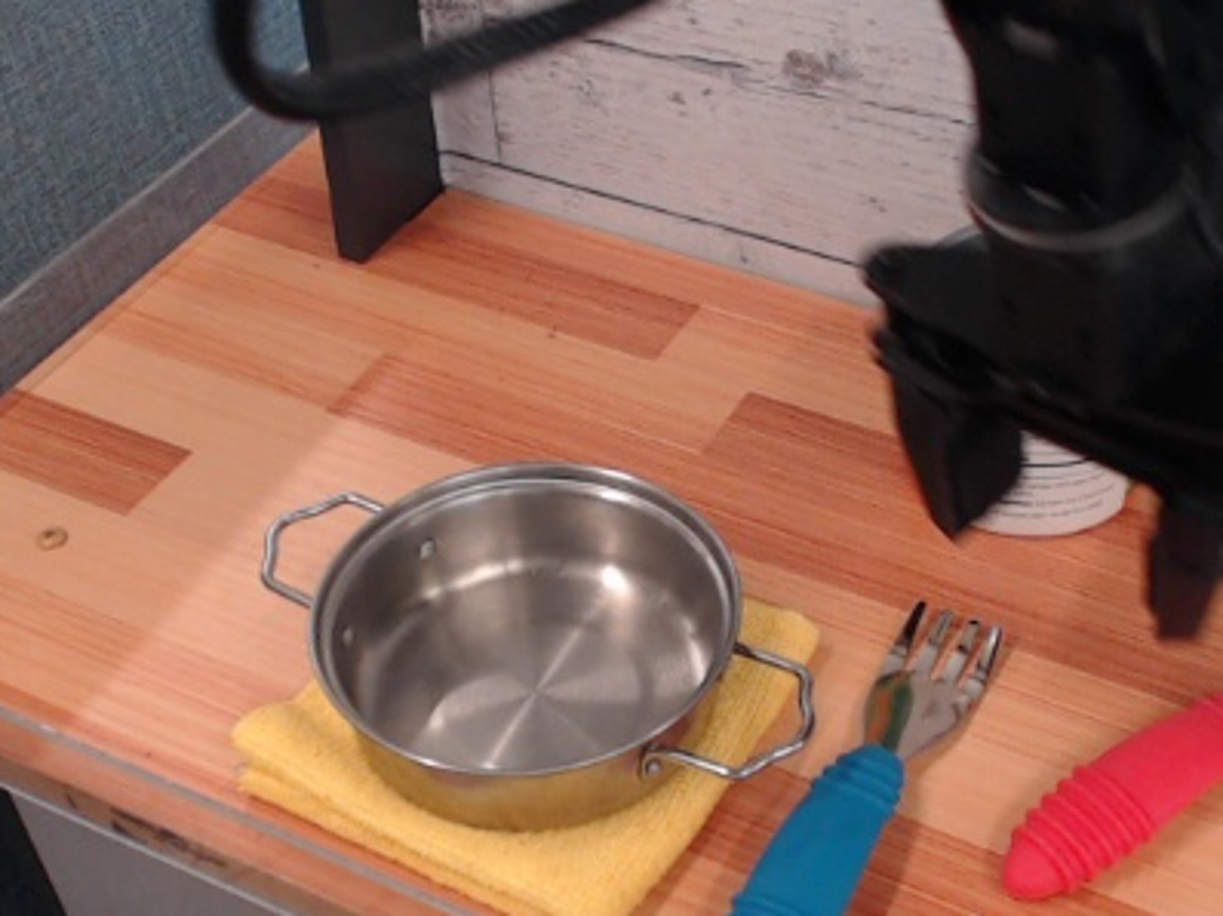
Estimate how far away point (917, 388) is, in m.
0.388
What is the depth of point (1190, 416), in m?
0.347
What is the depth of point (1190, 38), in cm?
29.5
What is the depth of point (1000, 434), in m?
0.416
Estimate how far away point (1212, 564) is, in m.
0.364
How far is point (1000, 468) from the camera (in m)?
0.423
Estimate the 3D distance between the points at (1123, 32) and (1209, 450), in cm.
9.1
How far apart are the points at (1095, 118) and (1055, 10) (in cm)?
1.8
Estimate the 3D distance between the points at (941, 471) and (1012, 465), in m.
0.030
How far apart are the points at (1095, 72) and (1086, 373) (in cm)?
7.0
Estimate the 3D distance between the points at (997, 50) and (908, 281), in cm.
8.0
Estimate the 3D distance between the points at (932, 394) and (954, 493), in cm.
3.1
